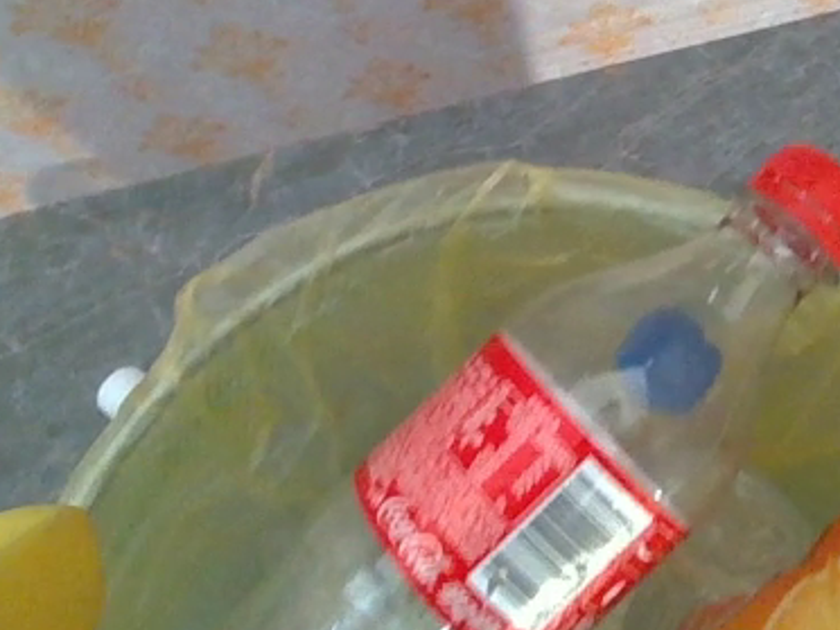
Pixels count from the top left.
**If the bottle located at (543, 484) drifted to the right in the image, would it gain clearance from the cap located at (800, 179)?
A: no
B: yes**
A

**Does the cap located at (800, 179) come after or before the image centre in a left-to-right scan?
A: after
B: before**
A

